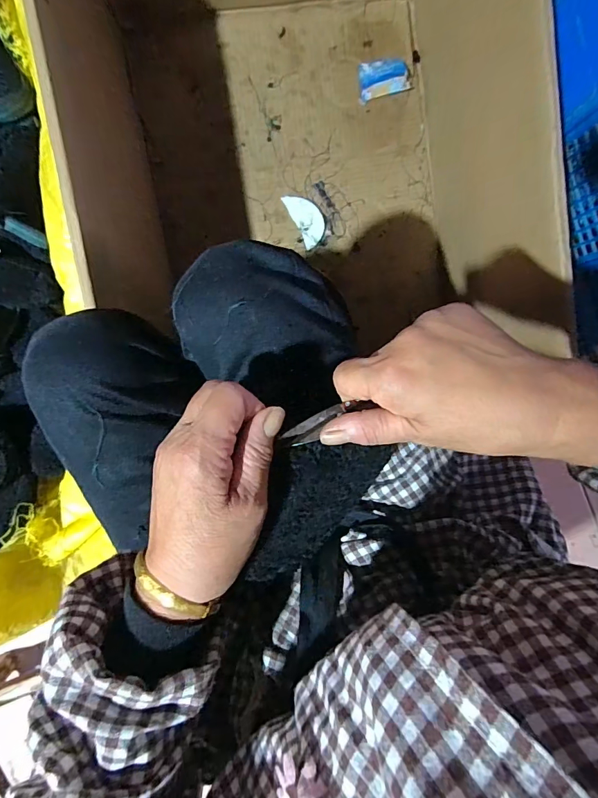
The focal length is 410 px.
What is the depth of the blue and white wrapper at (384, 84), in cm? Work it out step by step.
Edges: (358, 84), (410, 74)
True span: about 8.6 cm
Span in the image = sqrt((410 - 358)^2 + (84 - 74)^2) = 53 px
Distance from the camera = focal length * true span / span in the image = 410 * 8.6 / 53 = 66.5 cm
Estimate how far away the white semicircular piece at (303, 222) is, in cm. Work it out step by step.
Edges: (286, 195), (313, 249)
True span: about 10.2 cm
Span in the image = sqrt((313 - 286)^2 + (249 - 195)^2) = 60 px
Distance from the camera = focal length * true span / span in the image = 410 * 10.2 / 60 = 69.7 cm
